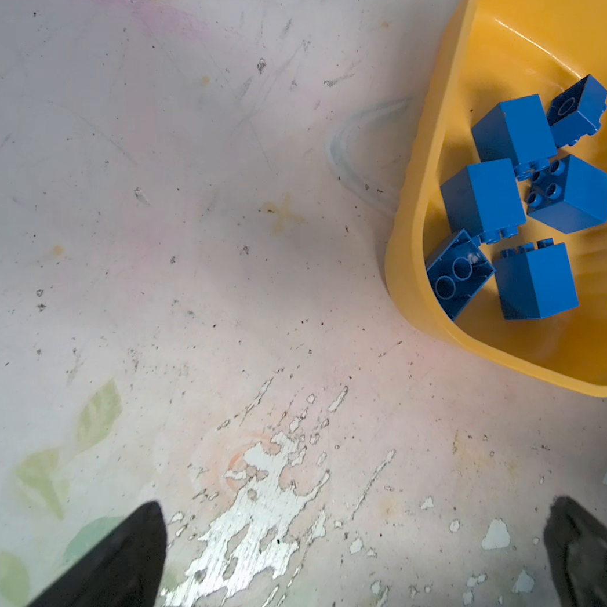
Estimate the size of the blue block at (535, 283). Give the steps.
True size ≈ 4.4 cm
Endpoints: (526, 244), (543, 318)
Size in the image = √((543 - 526)² + (318 - 244)²) = 76 px
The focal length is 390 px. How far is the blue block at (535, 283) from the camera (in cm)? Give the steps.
Distance = focal length × true size / size in the image = 390 × 4.4 / 76 = 22.6 cm
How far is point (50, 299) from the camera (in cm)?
19.0
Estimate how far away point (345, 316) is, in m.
0.234
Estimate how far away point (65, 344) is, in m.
0.190
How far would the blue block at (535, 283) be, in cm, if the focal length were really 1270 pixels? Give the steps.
Distance = focal length × true size / size in the image = 1270 × 4.4 / 76 = 73.5 cm
